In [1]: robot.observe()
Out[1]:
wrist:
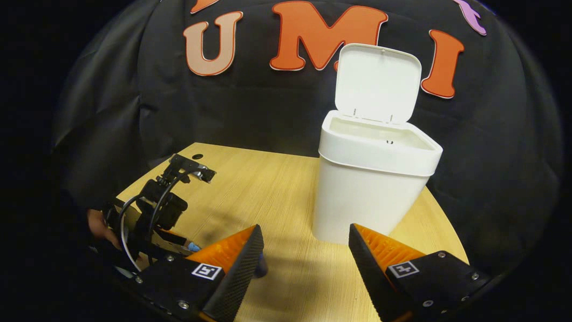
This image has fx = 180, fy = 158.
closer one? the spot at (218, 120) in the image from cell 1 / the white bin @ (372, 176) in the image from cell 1 The white bin @ (372, 176) in the image from cell 1.
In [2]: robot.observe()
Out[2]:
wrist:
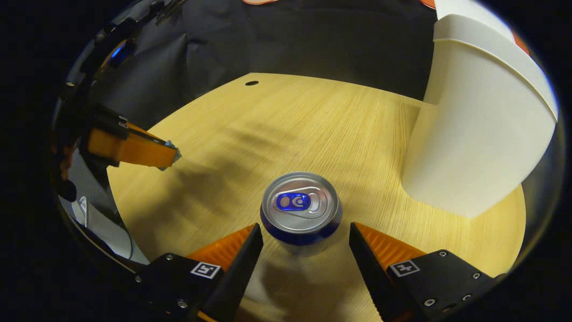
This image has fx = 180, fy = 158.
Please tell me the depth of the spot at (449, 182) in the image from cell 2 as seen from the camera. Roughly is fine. 13 centimetres.
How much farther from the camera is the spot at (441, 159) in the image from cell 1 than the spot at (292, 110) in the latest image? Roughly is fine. 11 centimetres.
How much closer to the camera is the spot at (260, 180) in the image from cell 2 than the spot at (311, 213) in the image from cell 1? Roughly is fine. 15 centimetres.
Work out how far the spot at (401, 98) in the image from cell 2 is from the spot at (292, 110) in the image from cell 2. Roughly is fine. 34 centimetres.
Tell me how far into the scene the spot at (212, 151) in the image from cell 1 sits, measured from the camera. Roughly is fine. 72 centimetres.
